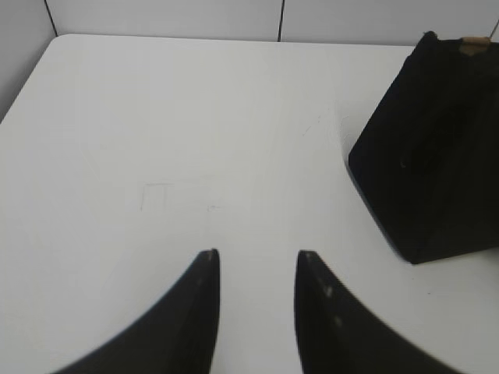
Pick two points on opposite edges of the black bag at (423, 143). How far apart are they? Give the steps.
Actual span ~ 22.0 cm
Opposite edges: (423, 37), (423, 261)
Span in the image = 261 - 37 = 224 px
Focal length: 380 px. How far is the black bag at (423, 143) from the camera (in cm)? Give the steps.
Depth = focal length * actual span / span in the image = 380 * 22.0 / 224 = 37.3 cm
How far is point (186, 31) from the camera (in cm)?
67.8
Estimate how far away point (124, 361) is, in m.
0.064
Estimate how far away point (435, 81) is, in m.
0.362
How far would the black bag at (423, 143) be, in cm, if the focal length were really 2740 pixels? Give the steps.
Depth = focal length * actual span / span in the image = 2740 * 22.0 / 224 = 269.1 cm
